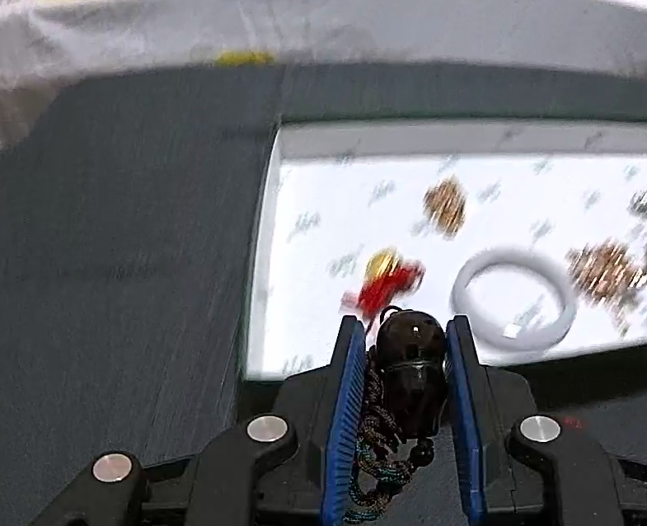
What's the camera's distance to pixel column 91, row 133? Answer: 16.8 in
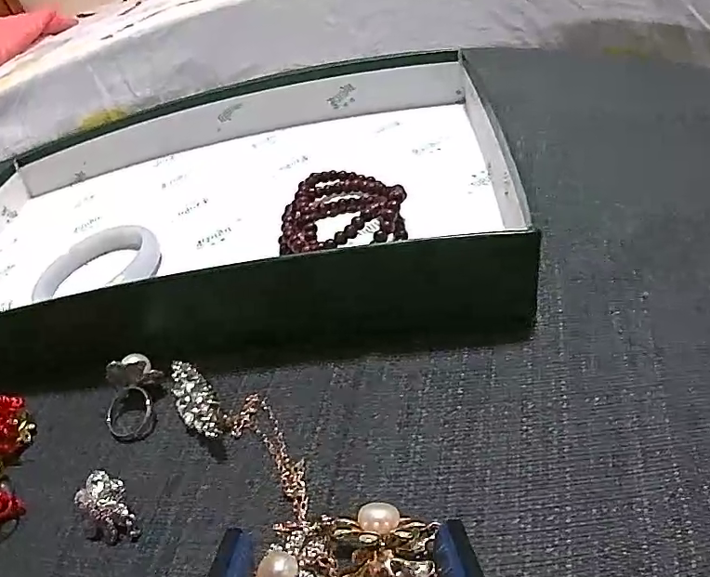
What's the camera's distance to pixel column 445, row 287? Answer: 6.7 in
